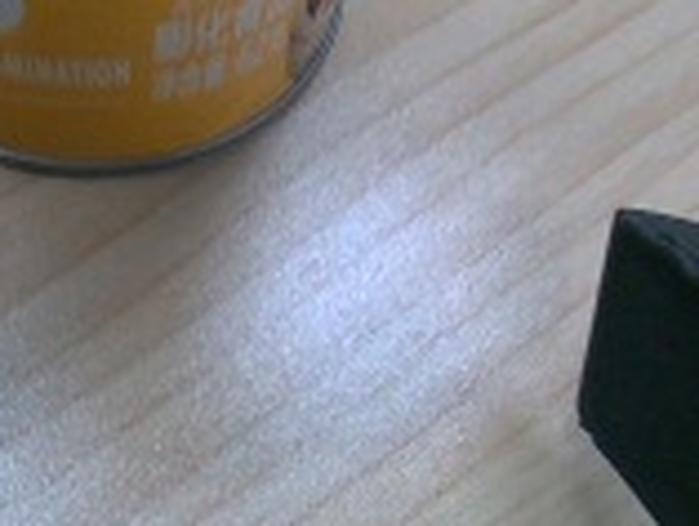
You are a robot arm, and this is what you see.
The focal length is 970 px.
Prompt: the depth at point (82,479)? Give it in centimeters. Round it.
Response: 10 centimeters

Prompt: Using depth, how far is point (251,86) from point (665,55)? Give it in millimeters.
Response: 61 millimeters

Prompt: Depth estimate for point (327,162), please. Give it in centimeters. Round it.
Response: 13 centimeters

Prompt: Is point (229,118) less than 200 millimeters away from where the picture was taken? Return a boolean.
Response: true

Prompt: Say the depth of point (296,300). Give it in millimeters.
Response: 117 millimeters

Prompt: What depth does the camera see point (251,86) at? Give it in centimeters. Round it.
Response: 12 centimeters

